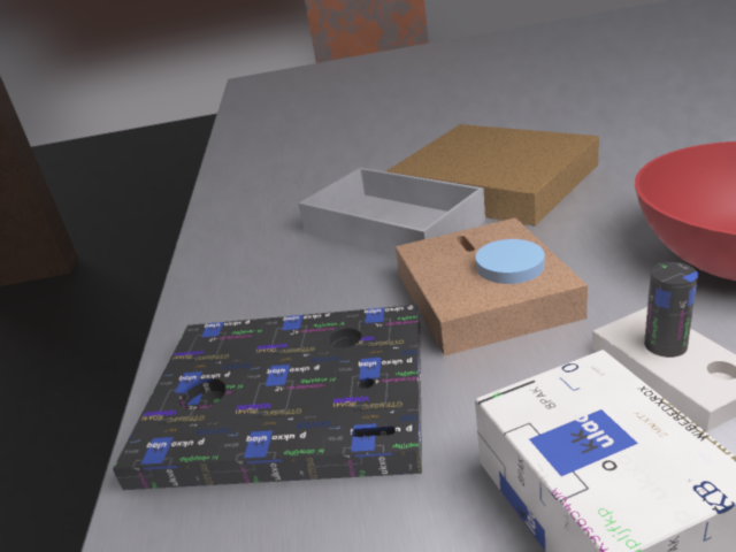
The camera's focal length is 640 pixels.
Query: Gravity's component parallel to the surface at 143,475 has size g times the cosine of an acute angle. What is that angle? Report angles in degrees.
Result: 0
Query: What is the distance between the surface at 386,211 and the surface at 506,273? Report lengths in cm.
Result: 21.6
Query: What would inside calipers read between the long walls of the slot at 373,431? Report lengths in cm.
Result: 0.7
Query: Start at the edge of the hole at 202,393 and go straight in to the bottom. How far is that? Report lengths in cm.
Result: 1.0
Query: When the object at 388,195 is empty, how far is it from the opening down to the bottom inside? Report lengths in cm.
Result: 2.9
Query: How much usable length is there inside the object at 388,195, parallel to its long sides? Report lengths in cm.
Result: 13.9
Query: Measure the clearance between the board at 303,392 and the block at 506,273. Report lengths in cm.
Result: 0.4
